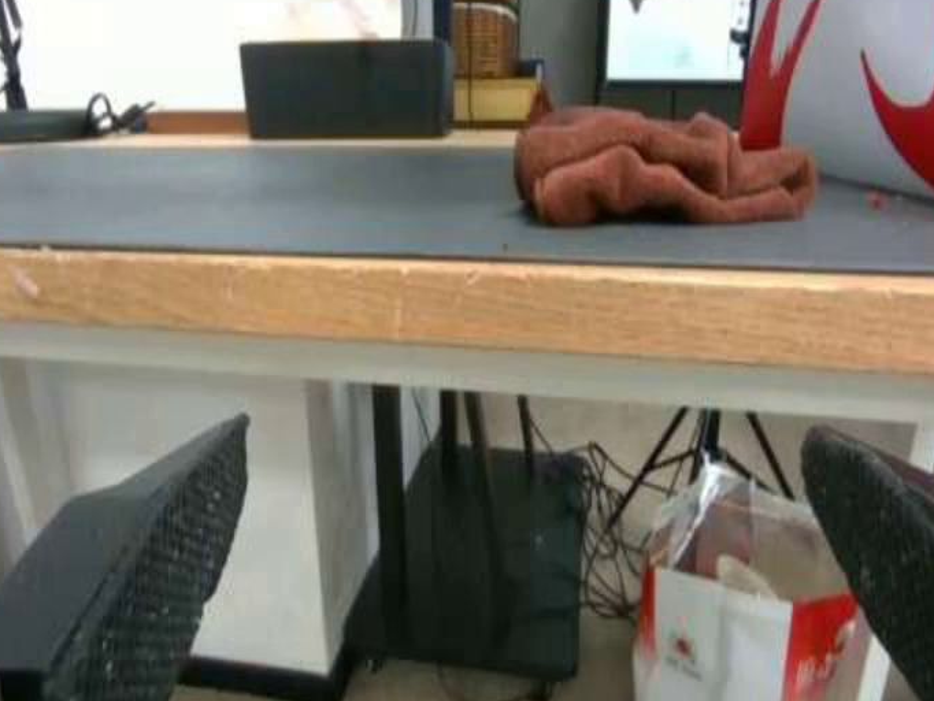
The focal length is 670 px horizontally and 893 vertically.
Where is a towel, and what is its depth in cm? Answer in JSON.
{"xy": [589, 163], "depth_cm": 27.9}
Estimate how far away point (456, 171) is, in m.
0.47
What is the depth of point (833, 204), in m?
0.33
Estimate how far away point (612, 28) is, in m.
2.20
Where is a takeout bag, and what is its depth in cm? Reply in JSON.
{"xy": [745, 615], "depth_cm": 92.7}
